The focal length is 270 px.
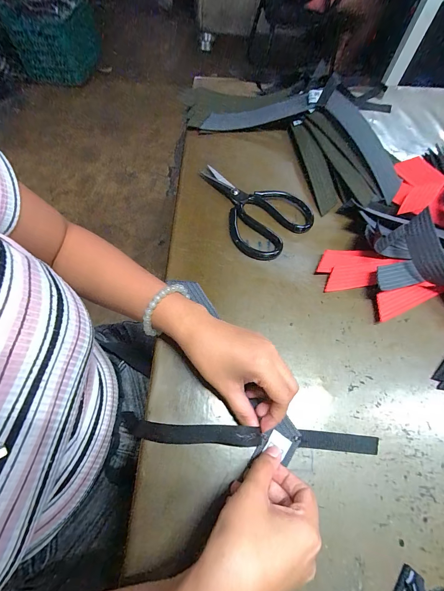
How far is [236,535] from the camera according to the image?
0.17 meters

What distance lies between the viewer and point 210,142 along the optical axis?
1.559 feet

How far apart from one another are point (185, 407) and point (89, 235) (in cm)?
22.4

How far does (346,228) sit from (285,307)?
161 mm

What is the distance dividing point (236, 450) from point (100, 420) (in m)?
0.15

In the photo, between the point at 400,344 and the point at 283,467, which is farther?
the point at 400,344

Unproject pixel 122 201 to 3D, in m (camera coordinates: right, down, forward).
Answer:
(-0.526, -0.503, 1.443)

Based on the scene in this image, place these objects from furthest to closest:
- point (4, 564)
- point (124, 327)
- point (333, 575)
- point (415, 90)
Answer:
point (415, 90)
point (124, 327)
point (333, 575)
point (4, 564)

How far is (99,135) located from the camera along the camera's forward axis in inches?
58.96

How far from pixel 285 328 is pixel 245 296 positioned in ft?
0.20

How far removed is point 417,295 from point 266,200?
0.24 meters

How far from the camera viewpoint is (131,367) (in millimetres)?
419

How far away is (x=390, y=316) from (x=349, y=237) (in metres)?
0.13

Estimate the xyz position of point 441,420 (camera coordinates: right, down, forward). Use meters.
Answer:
(0.231, 0.131, 0.277)

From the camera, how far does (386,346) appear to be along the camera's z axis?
0.31 metres

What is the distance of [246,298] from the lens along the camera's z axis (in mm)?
333

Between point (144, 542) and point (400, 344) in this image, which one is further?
point (400, 344)

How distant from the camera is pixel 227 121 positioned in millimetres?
468

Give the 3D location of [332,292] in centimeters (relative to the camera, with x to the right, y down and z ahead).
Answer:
(14.1, -0.4, 34.0)

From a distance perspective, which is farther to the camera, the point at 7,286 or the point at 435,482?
the point at 435,482

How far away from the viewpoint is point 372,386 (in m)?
0.29

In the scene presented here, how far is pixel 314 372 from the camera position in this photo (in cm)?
29.6

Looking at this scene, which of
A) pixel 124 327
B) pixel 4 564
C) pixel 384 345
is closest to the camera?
pixel 4 564
